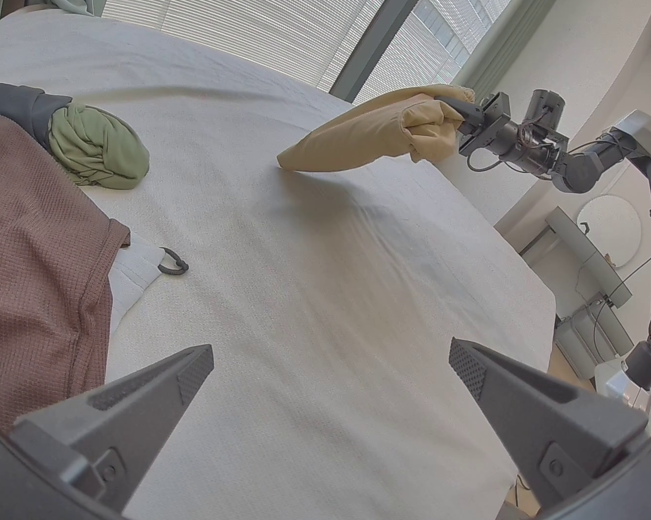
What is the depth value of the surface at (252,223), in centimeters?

about 28.9 cm

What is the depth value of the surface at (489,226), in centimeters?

about 99.3 cm

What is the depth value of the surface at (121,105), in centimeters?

about 27.2 cm

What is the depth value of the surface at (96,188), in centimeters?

about 19.6 cm

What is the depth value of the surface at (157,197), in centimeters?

about 23.5 cm

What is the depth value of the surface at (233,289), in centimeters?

about 22.6 cm

